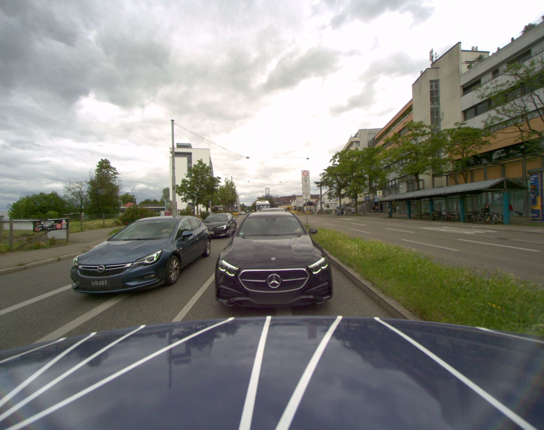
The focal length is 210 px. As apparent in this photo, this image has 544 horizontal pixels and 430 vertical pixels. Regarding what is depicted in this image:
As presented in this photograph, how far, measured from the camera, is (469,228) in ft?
55.1

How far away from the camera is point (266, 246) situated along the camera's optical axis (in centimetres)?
400

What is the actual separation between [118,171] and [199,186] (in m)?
42.0

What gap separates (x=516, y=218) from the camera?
21.4 meters

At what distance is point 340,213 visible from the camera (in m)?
42.6

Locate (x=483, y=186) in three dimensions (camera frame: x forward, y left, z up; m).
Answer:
(17.37, -17.33, 2.34)

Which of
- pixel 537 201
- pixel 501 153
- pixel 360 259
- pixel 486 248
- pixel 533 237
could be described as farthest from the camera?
pixel 501 153

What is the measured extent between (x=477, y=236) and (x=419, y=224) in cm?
801

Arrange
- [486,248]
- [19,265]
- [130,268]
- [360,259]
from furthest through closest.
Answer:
[486,248]
[19,265]
[360,259]
[130,268]

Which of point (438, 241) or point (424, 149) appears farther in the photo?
point (424, 149)

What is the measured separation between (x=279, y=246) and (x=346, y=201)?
2881 inches

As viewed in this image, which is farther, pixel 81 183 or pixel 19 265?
pixel 81 183

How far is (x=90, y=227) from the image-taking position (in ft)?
58.8

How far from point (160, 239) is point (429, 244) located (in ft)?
37.7

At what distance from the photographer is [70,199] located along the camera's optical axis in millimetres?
42759

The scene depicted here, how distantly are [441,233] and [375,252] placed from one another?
1269 cm

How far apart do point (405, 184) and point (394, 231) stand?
2549cm

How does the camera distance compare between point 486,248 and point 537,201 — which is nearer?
point 486,248

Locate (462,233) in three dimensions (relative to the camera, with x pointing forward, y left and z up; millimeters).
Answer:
(14457, -12934, -1272)

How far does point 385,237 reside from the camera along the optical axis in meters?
12.5

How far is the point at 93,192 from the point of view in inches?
1781

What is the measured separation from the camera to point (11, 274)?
584 cm

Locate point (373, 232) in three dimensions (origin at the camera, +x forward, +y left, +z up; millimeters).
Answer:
(14657, -7028, -1248)
